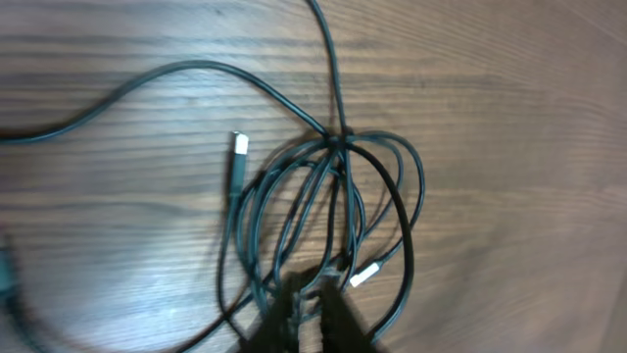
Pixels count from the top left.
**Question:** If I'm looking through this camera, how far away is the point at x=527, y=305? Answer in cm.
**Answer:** 48.6

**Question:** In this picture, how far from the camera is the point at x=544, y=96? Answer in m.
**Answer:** 0.374

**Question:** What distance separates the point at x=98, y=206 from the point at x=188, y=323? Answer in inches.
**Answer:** 4.1

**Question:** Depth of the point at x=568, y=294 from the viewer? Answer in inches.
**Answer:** 21.9

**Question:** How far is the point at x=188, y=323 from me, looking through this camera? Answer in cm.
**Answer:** 22.5

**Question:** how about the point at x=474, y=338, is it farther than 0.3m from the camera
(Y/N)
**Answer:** Y

